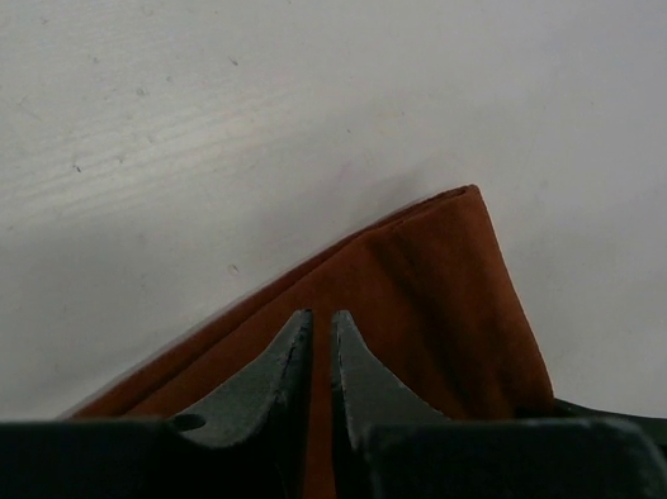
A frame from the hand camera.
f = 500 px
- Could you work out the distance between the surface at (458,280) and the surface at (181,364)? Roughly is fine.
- About 14 cm.
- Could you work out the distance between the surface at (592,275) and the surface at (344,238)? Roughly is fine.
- About 20 cm.
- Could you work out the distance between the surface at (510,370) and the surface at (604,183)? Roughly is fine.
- About 17 cm.
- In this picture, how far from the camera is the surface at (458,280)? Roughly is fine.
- About 25 cm.
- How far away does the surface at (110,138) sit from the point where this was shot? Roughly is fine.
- About 20 cm.
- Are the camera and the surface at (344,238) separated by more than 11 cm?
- Yes.
